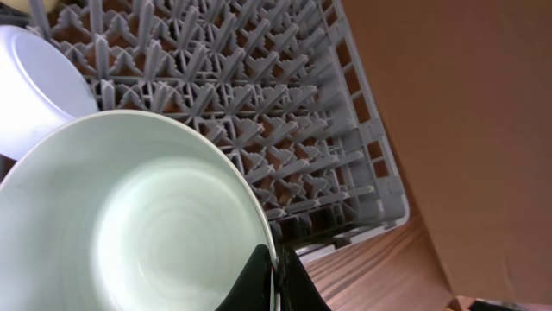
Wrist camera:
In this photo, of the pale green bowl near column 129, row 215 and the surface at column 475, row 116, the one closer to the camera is the pale green bowl near column 129, row 215.
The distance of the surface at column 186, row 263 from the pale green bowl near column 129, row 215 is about 3.7 cm.
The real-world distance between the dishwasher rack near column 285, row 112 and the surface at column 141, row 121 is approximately 35.4 cm.
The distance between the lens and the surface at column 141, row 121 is 10.7 cm.
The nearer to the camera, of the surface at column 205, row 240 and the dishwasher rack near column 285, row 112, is the surface at column 205, row 240.
